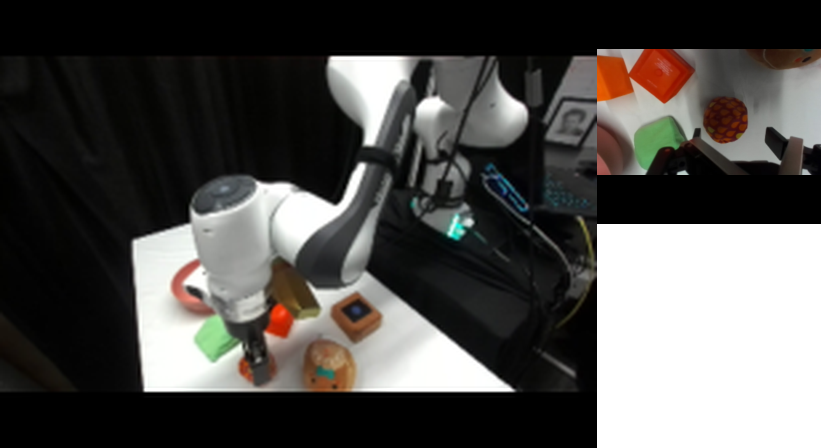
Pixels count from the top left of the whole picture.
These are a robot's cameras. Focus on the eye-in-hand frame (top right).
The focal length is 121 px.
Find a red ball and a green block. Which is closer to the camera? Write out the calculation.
Red ball: at (726, 119), depth ≈ 15.7 cm
Green block: at (657, 140), depth ≈ 19.6 cm
Compare the depths: 15.7 < 19.6
Answer: red ball
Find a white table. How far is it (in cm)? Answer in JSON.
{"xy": [762, 90], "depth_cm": 19.7}
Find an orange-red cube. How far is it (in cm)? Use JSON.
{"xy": [662, 72], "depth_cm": 14.4}
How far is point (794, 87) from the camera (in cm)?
19.4
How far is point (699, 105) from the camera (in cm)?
20.7
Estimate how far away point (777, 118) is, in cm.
21.1
